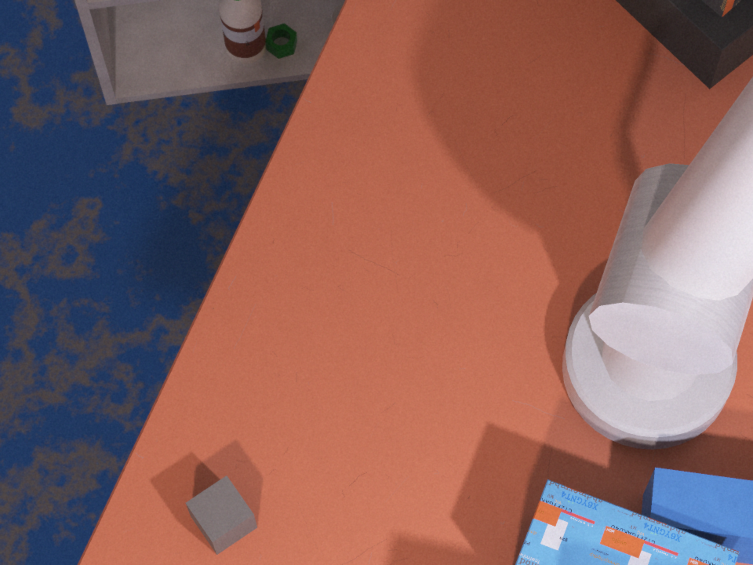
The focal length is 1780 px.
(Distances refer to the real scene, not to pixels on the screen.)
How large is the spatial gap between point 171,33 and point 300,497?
4.199 ft

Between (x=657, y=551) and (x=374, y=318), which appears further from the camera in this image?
(x=374, y=318)

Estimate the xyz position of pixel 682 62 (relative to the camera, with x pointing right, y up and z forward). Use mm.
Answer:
(239, 171, 1390)

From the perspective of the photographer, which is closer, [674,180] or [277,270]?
[674,180]

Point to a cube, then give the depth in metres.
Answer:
[221, 515], 1.217 metres

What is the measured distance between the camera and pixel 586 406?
4.099ft

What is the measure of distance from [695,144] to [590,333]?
0.20 metres

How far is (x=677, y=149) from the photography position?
136.3cm

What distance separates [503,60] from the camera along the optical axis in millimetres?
1395

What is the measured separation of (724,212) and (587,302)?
0.32 meters

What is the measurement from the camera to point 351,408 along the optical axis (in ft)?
4.21

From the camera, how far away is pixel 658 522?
3.834 ft

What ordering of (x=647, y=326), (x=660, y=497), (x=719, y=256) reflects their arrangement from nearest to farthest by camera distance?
(x=719, y=256) → (x=647, y=326) → (x=660, y=497)

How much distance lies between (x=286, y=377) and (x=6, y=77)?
4.091 ft

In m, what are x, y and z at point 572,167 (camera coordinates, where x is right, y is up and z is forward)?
(0.149, 0.087, 1.358)

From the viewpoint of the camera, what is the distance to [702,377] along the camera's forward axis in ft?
4.11

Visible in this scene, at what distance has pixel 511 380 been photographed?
129.0 cm

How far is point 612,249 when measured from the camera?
1.13m
